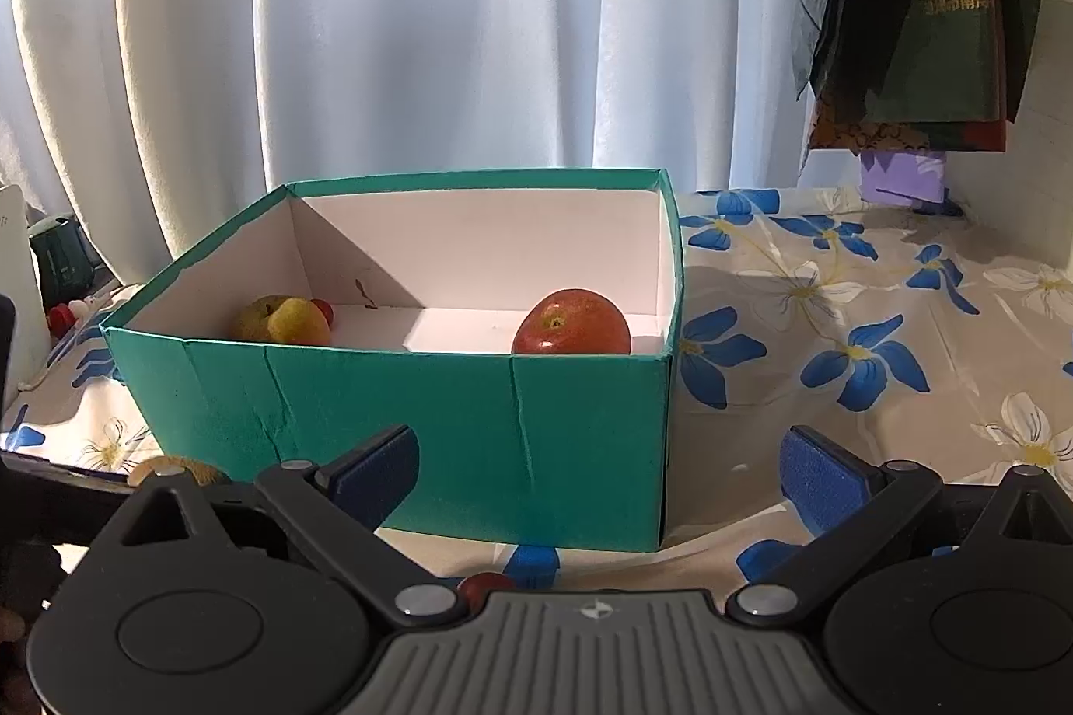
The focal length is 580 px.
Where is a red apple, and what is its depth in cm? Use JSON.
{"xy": [574, 320], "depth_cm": 31.2}
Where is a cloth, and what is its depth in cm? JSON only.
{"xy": [980, 363], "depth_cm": 33.6}
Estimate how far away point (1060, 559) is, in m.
0.05
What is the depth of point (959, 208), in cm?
56.7
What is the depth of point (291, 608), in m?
0.05
